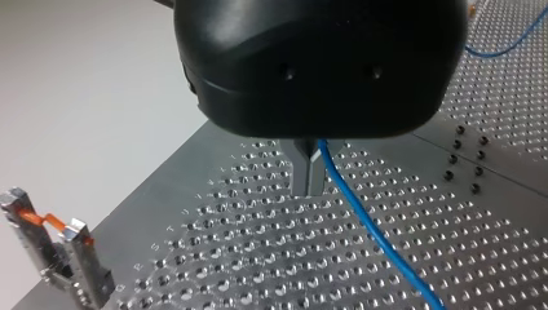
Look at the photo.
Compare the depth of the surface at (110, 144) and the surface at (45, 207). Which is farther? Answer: surface at (110, 144)
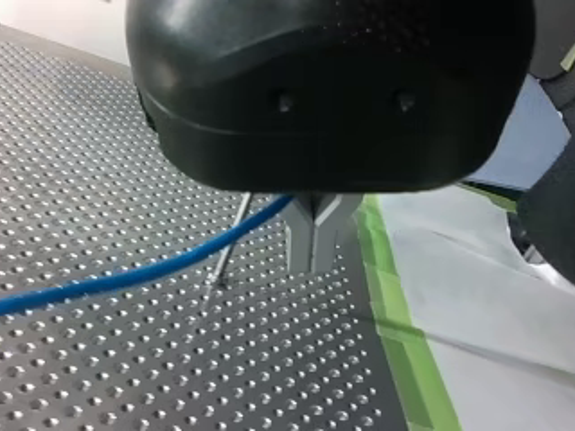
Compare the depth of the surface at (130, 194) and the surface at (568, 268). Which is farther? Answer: surface at (568, 268)
